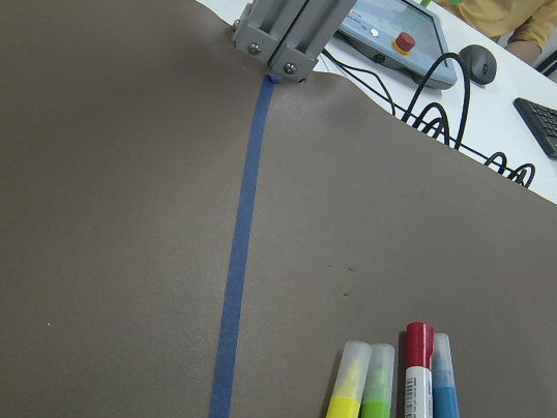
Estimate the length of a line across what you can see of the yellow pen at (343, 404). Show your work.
Physical size ≈ 1.5 cm
Edges: (330, 401), (358, 408)
Apparent size = √((358 - 330)² + (408 - 401)²) = 29 px
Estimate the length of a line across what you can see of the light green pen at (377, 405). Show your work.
Physical size ≈ 1.6 cm
Edges: (362, 404), (390, 406)
Apparent size = √((390 - 362)² + (406 - 404)²) = 28 px
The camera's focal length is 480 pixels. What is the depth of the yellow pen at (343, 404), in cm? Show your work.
Distance from the camera = focal length × physical size / apparent size = 480 × 1.5 / 29 = 24.8 cm
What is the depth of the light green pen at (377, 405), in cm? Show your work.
Distance from the camera = focal length × physical size / apparent size = 480 × 1.6 / 28 = 27.4 cm
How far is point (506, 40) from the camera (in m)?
1.609
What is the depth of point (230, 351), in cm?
24.0
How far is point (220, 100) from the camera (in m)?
0.344
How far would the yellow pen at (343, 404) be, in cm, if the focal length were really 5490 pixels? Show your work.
Distance from the camera = focal length × physical size / apparent size = 5490 × 1.5 / 29 = 284.0 cm
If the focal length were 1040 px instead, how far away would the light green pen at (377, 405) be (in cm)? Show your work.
Distance from the camera = focal length × physical size / apparent size = 1040 × 1.6 / 28 = 59.4 cm
